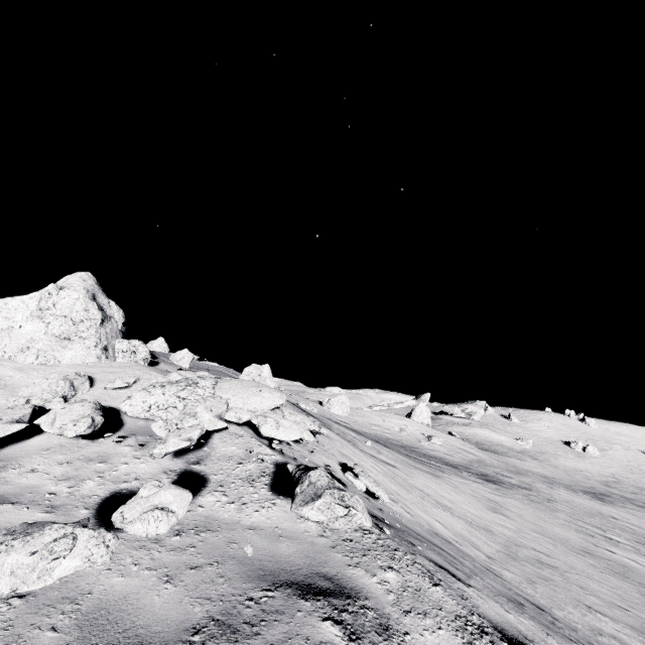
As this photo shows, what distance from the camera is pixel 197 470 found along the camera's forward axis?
4914 millimetres

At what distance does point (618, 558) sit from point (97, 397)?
970 inches

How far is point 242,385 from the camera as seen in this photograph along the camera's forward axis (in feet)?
23.2

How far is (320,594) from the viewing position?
9.84ft

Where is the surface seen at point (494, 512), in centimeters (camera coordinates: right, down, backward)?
(836, 924, -1569)

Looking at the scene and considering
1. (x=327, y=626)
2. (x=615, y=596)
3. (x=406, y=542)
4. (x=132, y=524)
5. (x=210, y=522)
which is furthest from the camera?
(x=615, y=596)

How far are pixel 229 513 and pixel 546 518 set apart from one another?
2416 cm

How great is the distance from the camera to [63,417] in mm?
4719

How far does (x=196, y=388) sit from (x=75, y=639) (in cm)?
456

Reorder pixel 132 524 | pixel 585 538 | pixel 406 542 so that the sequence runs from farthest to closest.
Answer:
pixel 585 538 → pixel 406 542 → pixel 132 524

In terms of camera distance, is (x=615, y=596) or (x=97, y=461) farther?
(x=615, y=596)

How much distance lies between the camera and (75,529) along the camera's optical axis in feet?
7.23

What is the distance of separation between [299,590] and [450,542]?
22.9 feet

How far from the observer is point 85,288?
9008mm

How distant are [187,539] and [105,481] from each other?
1787mm

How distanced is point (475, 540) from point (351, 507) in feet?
31.6

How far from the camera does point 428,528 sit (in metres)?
8.24

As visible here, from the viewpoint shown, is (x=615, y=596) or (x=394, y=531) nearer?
(x=394, y=531)

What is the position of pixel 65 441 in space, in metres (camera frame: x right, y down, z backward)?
(-4.10, 1.90, -5.14)

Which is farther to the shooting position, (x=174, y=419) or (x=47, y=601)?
(x=174, y=419)

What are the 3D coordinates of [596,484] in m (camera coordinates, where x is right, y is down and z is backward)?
(54.78, 32.38, -64.56)

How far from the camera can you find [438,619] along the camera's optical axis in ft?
10.5

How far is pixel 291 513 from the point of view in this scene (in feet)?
14.2
